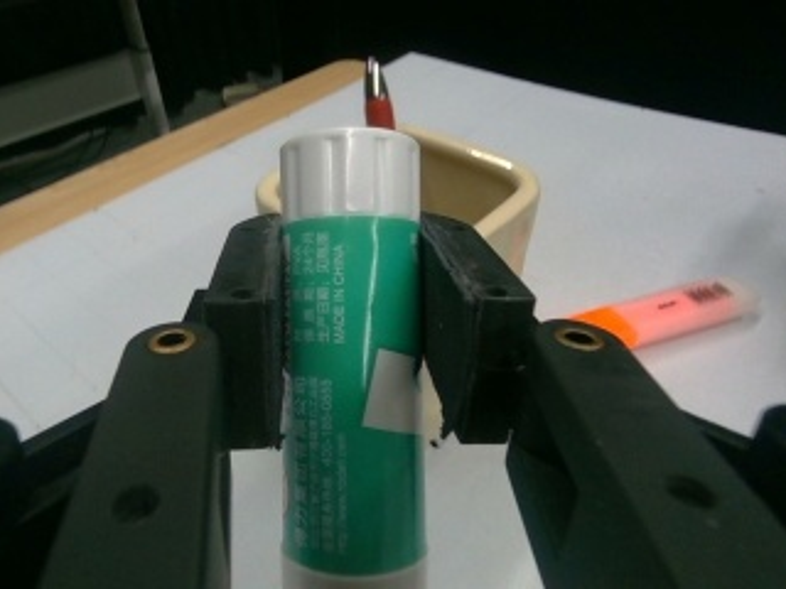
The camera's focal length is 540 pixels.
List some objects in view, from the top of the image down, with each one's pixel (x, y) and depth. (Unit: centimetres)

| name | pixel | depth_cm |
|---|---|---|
| red pen | [379, 106] | 20.3 |
| beige cup | [497, 195] | 20.0 |
| orange highlighter | [691, 307] | 26.6 |

